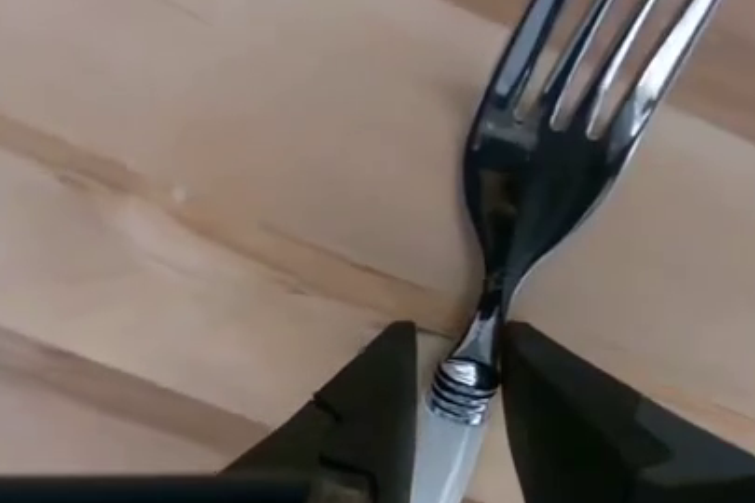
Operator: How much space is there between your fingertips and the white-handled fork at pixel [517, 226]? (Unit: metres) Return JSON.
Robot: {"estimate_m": 0.03}
